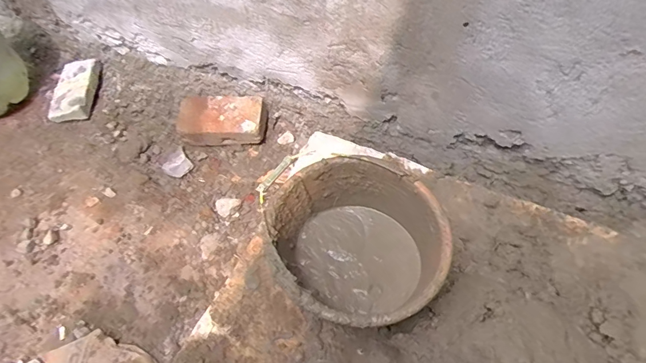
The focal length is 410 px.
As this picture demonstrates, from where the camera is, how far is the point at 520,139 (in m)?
0.800

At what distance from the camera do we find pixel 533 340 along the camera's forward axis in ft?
1.913

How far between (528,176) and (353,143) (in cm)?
36.9

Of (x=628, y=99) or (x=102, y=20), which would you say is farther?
(x=102, y=20)

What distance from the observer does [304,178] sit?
0.701 m

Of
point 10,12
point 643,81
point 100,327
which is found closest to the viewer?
point 643,81

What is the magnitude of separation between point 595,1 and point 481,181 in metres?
0.398

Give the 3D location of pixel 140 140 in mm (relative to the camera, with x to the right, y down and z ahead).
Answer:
(-420, -94, 949)

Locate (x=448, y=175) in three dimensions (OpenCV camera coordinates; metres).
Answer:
(0.269, -0.013, 0.886)

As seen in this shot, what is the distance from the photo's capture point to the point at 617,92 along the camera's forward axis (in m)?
0.650

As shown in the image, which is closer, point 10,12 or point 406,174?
point 406,174

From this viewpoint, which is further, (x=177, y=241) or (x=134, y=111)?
(x=134, y=111)

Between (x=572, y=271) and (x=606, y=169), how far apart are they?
0.654ft

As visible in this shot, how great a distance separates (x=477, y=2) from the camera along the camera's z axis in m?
0.635

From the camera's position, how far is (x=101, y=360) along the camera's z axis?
717mm

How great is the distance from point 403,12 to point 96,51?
29.85 inches

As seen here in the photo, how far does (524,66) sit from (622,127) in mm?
194

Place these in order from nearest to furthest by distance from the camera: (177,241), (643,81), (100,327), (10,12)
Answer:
(643,81) → (100,327) → (177,241) → (10,12)

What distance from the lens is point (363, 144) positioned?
95.6cm

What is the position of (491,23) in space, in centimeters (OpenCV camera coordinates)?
(26.6, -24.9, 65.4)

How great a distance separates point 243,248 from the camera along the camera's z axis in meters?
0.835

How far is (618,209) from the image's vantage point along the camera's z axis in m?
0.805

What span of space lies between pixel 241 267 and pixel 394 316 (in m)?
0.359
